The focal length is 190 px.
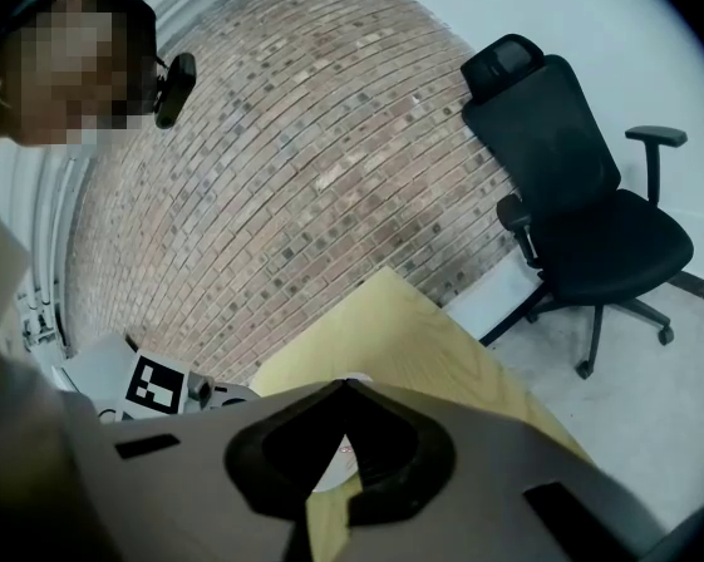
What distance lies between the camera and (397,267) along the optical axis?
772 mm

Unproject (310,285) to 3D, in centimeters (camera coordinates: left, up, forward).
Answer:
(17.4, -1.8, 78.0)

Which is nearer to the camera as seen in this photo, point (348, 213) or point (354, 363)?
point (354, 363)

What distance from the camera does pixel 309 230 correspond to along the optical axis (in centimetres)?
71.5

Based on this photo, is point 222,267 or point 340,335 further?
point 222,267

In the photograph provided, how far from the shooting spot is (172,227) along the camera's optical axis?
66.6 centimetres

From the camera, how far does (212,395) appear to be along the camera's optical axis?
17.2cm

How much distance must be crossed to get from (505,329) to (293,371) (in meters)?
1.003

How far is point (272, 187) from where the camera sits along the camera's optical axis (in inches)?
25.94

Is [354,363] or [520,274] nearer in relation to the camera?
[354,363]

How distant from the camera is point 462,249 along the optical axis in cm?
75.6

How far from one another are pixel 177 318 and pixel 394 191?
1.256 meters

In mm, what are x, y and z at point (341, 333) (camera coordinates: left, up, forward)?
(22, -116, 411)

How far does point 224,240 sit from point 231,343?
528 mm

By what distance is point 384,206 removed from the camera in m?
0.699

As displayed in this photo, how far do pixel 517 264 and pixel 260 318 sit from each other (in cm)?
125.0

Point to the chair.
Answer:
(575, 186)

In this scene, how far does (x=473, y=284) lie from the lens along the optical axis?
31.73 inches
